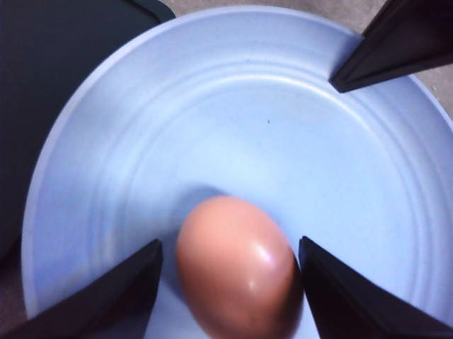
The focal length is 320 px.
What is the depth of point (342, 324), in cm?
8.8
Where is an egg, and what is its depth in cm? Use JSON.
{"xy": [239, 275], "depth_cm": 10.8}
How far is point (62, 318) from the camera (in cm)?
7.3
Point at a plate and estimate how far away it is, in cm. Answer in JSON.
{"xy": [217, 102], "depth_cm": 17.5}
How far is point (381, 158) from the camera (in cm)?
18.3
